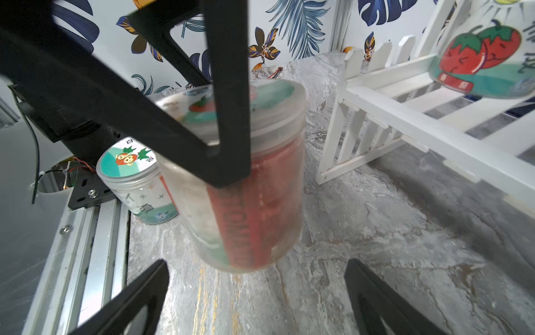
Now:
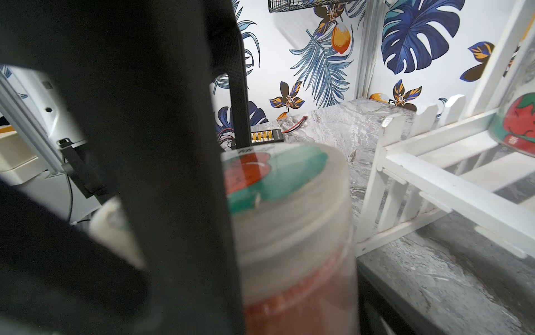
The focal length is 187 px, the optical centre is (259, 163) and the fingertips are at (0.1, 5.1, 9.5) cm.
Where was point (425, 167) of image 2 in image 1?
[376, 96]
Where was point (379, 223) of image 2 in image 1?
[338, 158]
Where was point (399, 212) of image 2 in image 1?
[355, 148]
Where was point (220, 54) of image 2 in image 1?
out of view
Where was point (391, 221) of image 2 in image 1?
[348, 155]
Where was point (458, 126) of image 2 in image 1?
[406, 65]
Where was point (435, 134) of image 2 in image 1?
[387, 70]
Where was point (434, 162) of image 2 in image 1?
[385, 94]
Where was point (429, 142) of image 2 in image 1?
[383, 78]
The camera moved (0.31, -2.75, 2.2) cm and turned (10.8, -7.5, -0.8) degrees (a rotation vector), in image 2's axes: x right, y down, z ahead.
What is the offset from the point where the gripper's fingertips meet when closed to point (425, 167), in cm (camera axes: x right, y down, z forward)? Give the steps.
Same point in image 1: (376, 96)
Lens distortion: small, but non-square pixels can throw off triangulation
Depth by eye ≈ 14.1 cm
Right of the camera = (x − centre x) × depth ÷ focal length = (425 − 259) × 14.1 ÷ 187 = 12.5 cm
Down from the camera = (y − centre y) × depth ÷ focal length = (167 − 163) × 14.1 ÷ 187 = 0.3 cm
From the fingertips = (right, down, depth) − fingertips = (12.5, 0.3, 14.1) − (0.1, 5.1, 9.5) = (12.4, -4.8, 4.6) cm
If I closed now, would that point be between the fingertips? no
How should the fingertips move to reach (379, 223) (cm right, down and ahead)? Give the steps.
Same point in image 1: (338, 158)
Lens distortion: small, but non-square pixels can throw off triangulation
Depth by eye ≈ 23.6 cm
Right of the camera ≈ 15.3 cm
Down from the camera ≈ 7.0 cm
From the fingertips = (right, down, depth) − fingertips = (15.3, 7.0, 23.6) − (0.1, 5.1, 9.5) = (15.2, 1.9, 14.1) cm
If I closed now, would that point be between the fingertips? no
